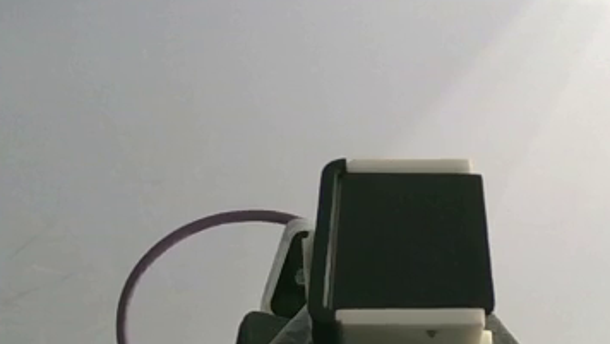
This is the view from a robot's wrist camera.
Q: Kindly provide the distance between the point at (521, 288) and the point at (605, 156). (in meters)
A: about 0.193 meters
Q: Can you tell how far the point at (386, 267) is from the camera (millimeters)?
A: about 94 millimeters
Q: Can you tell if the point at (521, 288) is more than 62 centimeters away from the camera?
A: yes
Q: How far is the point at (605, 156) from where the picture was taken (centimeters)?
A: about 86.8 centimeters
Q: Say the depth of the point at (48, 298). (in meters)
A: about 0.739 meters
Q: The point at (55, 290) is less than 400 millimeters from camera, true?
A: no
